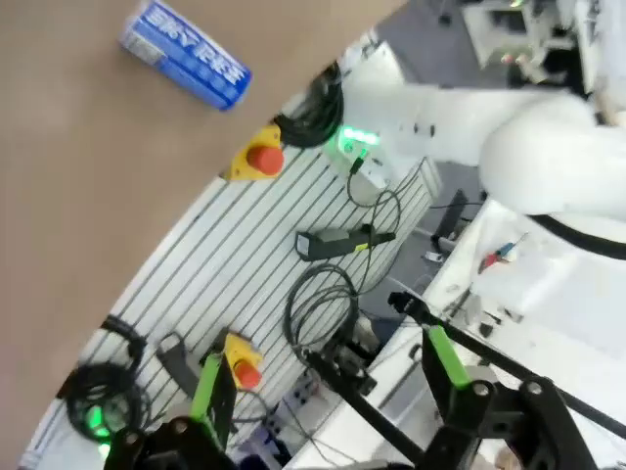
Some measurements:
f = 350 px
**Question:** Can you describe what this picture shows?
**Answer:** A tilted view of a workspace shows a blue can on a brown surface, a grooved pale table with red-and-yellow emergency-stop buttons and coiled black cables, a white robot arm, and black gripper fingers with green strips.

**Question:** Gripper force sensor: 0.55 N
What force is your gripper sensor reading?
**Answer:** 0.55 N

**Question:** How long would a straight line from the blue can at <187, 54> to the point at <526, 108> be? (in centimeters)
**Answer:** About 37.0 centimetres

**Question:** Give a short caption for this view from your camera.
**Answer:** Blue can and cables in a robot workspace

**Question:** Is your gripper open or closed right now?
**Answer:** My gripper is open, with its two fingers spread apart.

